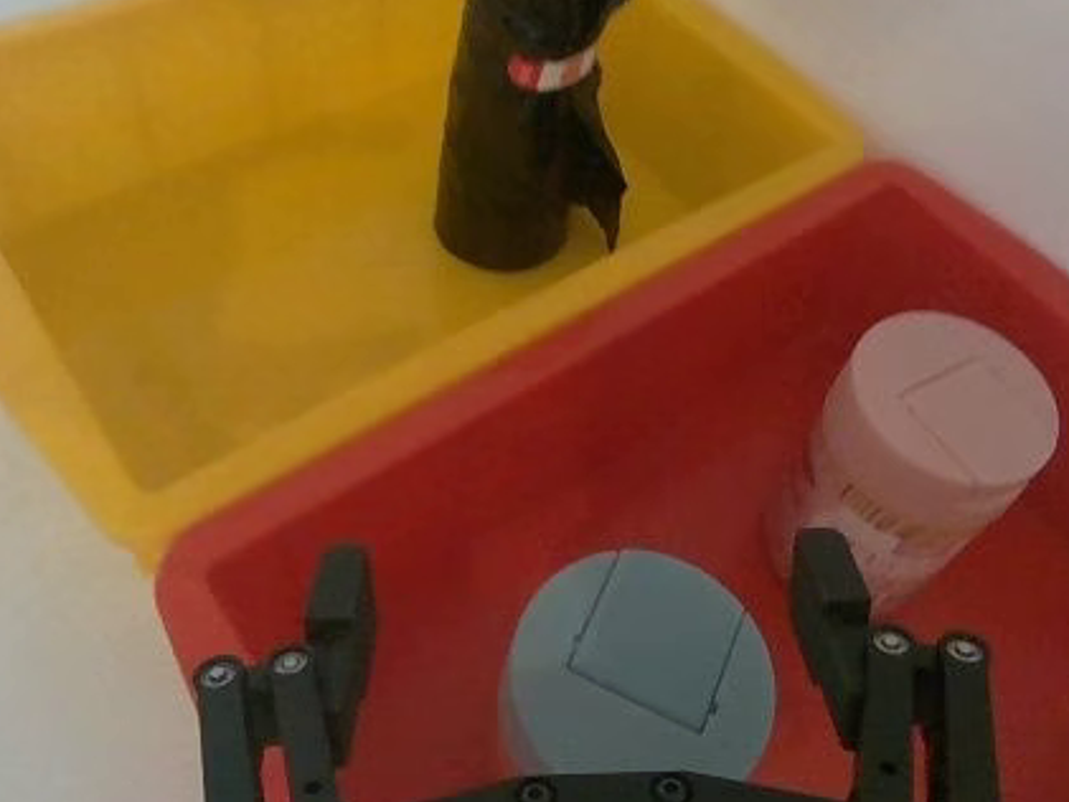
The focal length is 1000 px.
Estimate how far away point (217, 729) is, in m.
0.14
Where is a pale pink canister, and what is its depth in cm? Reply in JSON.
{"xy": [917, 440], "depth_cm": 21.9}
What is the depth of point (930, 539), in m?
0.23
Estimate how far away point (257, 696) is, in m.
0.15
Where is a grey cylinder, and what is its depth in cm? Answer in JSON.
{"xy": [638, 658], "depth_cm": 17.9}
